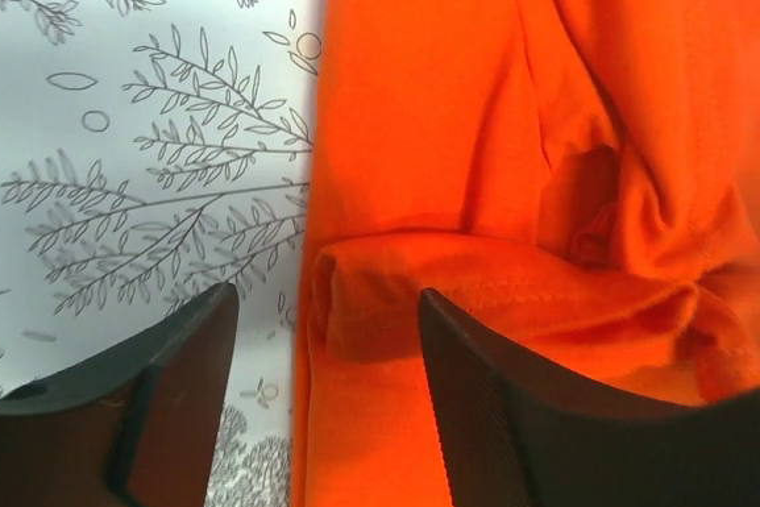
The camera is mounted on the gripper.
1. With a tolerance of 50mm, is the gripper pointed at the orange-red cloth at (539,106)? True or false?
false
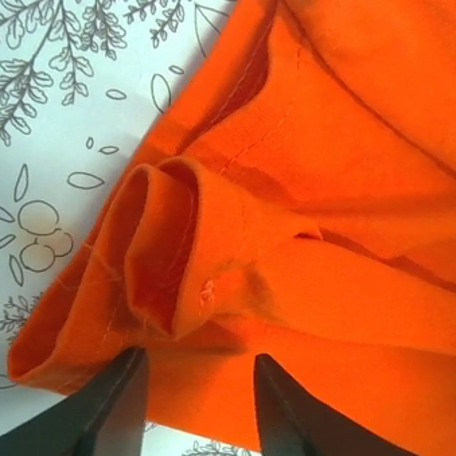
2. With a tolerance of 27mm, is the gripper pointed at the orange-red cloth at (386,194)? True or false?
false
